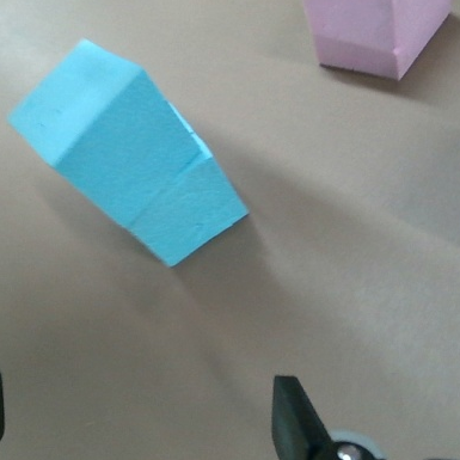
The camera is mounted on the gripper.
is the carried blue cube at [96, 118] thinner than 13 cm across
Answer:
yep
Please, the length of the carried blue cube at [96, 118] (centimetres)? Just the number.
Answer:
13.1
